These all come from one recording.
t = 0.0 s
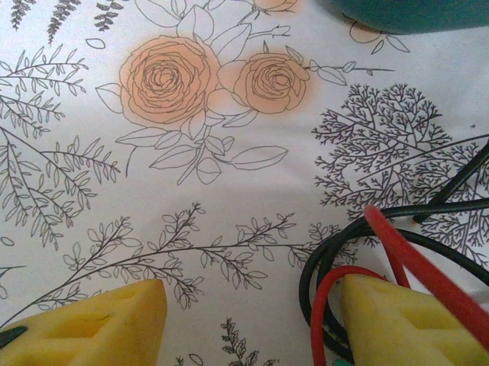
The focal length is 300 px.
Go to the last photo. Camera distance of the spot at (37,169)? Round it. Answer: 11 cm.
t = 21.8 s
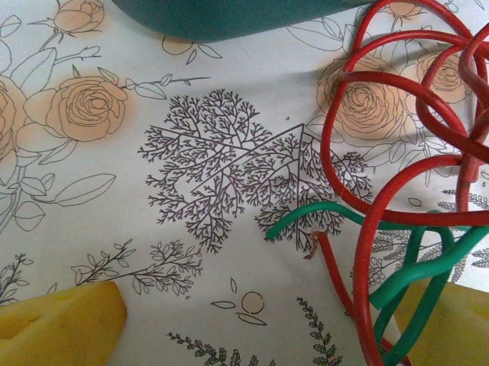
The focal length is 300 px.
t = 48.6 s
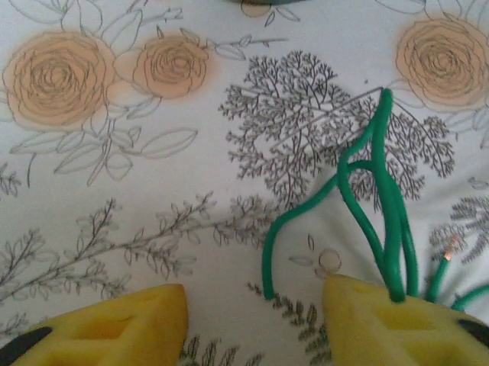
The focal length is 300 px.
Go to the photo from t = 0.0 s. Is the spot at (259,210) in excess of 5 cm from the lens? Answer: Yes.
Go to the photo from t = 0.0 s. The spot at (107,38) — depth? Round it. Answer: 12 cm.
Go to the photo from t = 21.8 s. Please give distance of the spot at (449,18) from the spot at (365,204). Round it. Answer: 10 cm.
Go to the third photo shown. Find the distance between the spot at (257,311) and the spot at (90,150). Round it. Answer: 8 cm.
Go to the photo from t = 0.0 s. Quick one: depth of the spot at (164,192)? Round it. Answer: 11 cm.
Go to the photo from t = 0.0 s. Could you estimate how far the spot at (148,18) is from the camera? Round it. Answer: 12 cm.
